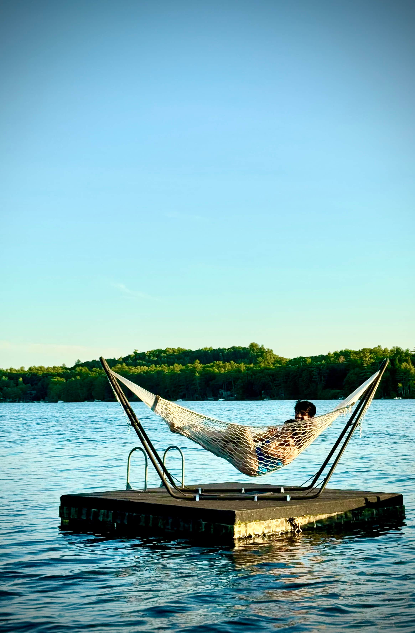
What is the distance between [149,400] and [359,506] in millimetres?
3078

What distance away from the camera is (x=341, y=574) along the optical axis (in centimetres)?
667

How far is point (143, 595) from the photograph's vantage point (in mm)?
5992

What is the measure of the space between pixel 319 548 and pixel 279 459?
99 cm

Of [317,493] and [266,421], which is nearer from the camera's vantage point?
[317,493]

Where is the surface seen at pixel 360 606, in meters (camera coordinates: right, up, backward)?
(1.18, -2.23, -5.68)

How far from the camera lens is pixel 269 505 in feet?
26.1

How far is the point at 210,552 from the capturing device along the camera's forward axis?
7.40 m

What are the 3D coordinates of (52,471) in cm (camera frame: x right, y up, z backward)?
(-352, -353, -1686)

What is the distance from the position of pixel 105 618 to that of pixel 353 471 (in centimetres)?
1192

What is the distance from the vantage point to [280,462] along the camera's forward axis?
7996 millimetres

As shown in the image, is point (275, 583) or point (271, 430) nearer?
point (275, 583)

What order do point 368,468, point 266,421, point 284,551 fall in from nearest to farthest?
point 284,551
point 368,468
point 266,421

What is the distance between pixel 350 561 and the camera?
23.6ft

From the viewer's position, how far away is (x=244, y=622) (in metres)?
5.29

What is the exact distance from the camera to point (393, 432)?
32.9m

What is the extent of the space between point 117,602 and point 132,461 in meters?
14.2

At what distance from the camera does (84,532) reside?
28.6 feet

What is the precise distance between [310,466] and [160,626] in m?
13.3

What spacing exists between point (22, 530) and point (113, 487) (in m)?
4.13

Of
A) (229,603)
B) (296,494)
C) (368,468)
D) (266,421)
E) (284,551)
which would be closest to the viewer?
(229,603)

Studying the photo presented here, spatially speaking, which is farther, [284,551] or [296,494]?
[296,494]

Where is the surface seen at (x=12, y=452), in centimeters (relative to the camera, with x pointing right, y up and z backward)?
(-610, -424, -2311)
